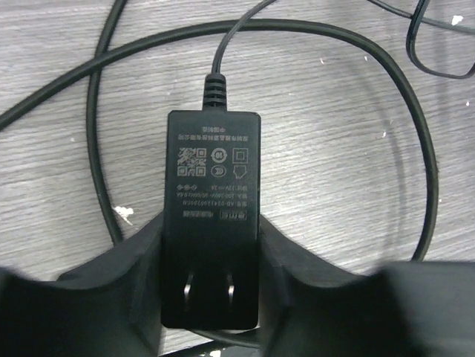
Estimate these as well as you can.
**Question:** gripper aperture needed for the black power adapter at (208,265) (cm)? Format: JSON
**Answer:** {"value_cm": 3.3}

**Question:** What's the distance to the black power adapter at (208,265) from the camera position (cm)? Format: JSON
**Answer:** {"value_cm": 11.0}

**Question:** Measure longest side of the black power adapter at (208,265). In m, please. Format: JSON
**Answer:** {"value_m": 0.078}

